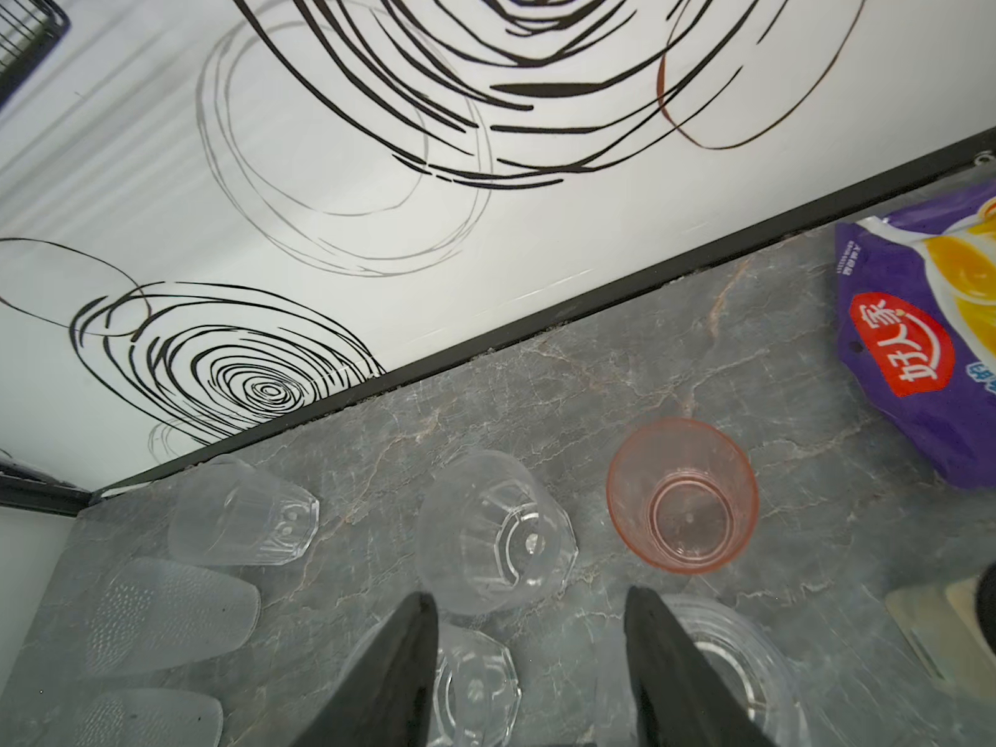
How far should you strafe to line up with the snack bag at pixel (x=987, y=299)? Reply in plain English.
Measured left/right from the fingertips, the snack bag at pixel (x=987, y=299) sits 27.8cm to the right.
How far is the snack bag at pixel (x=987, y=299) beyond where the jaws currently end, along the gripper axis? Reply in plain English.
The approach-axis offset between the TCP and the snack bag at pixel (x=987, y=299) is 17.6cm.
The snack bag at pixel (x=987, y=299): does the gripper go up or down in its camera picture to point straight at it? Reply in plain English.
Pointing the TCP at the snack bag at pixel (x=987, y=299) means moving it in the image up.
